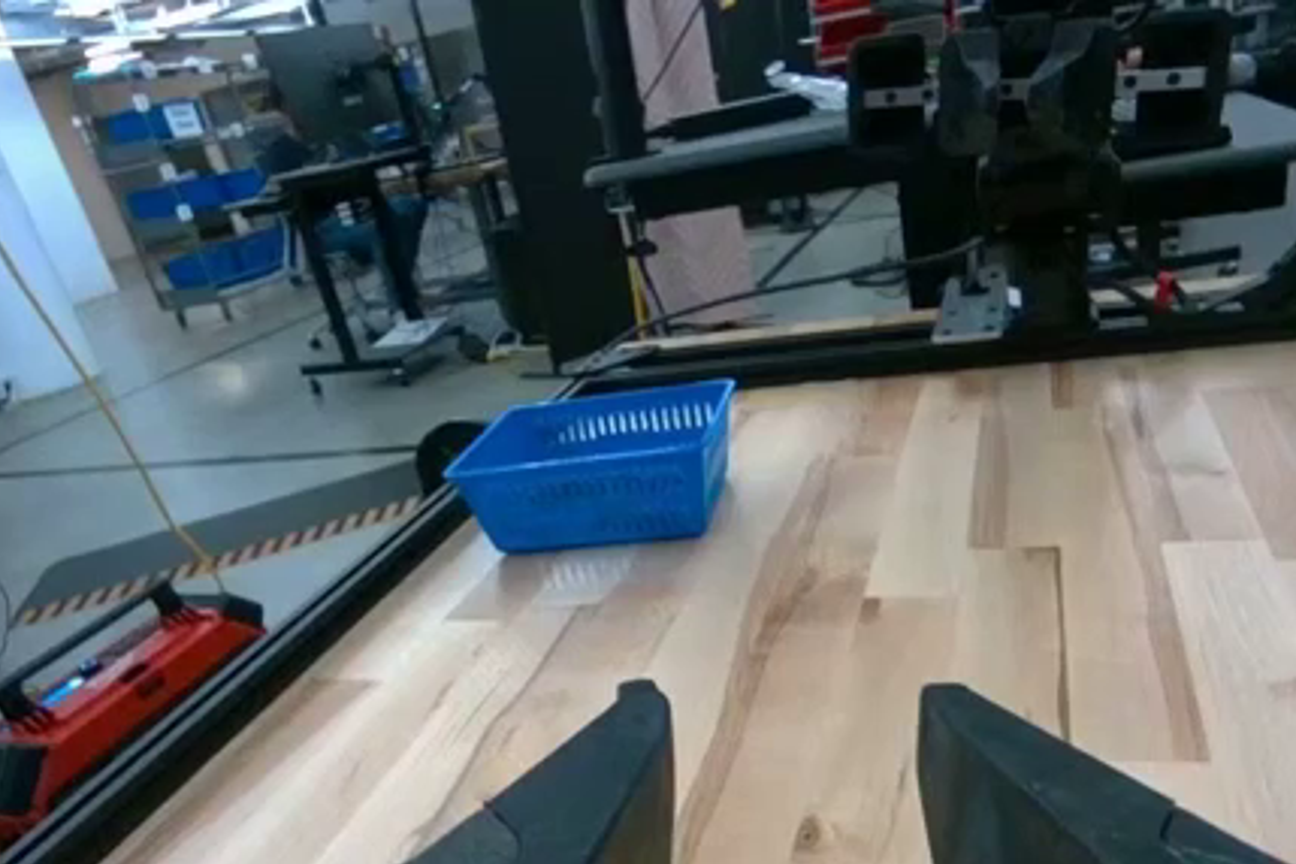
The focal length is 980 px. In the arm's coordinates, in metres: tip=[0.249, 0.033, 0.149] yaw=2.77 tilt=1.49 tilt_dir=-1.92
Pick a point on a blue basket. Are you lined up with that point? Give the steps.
Blue basket: at (596, 469)
Where the gripper would land if lowered vertically: below the image
Gap right in the image ≈ -0.092 m
Gap up in the image ≈ 0.400 m
Image right, in the arm's axes = (cos(yaw), sin(yaw)) = (cos(2.77), sin(2.77)) = (-0.932, 0.363)
Image up, in the arm's axes = (-sin(yaw), cos(yaw)) = (-0.363, -0.932)
Move = gap right · image right + gap up · image up = -0.092 · (-0.932, 0.363) + 0.400 · (-0.363, -0.932) = (-0.059, -0.406) m
Target = tip + move = (0.249, 0.033) + (-0.059, -0.406) = (0.190, -0.373) m
Distance to move = √((-0.059)² + (-0.406)²) = 0.410 m
Lined up (within 0.02 m)? 0.410 ≥ 0.02, so no
